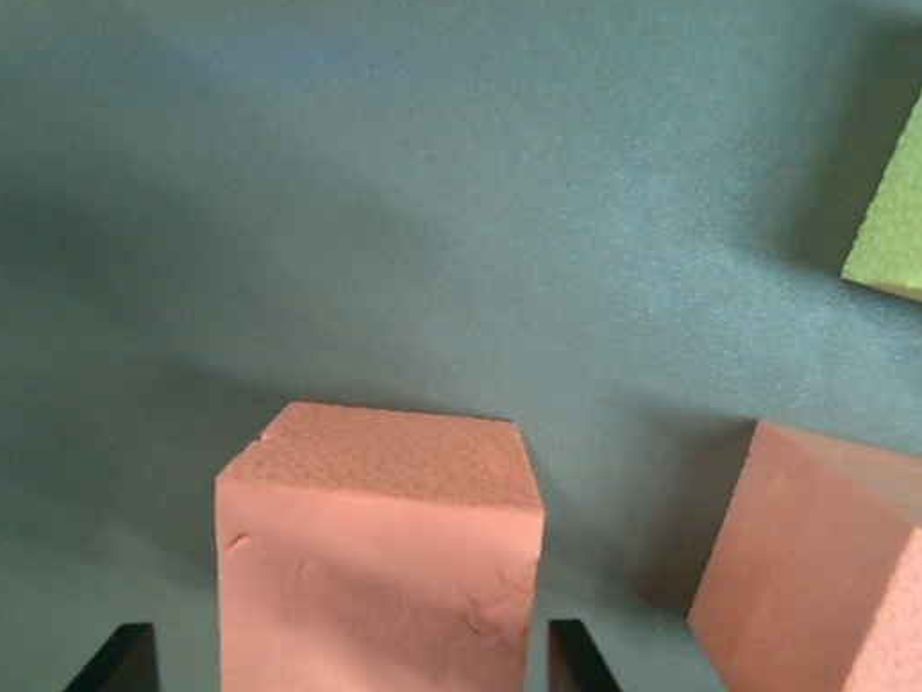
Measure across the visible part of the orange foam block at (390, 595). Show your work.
Physical span ≈ 5.5 cm
Edges: (220, 576), (529, 612)
Apparent span = √((529 − 220)² + (612 − 576)²) = 311 px
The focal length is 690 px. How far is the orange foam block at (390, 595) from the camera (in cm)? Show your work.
Depth = focal length × physical span ÷ apparent span = 690 × 5.5 ÷ 311 = 12.2 cm
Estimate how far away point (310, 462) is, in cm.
13.3
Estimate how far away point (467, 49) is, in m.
0.159
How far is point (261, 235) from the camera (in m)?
0.172
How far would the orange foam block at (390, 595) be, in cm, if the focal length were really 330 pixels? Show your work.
Depth = focal length × physical span ÷ apparent span = 330 × 5.5 ÷ 311 = 5.8 cm
